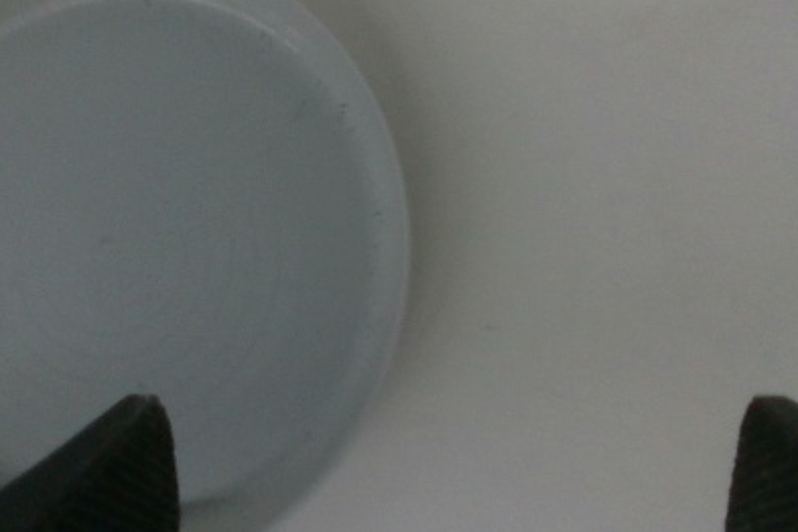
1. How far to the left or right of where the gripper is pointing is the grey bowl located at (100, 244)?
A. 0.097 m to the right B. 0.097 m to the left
B
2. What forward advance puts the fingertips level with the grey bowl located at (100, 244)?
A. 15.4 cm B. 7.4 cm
A
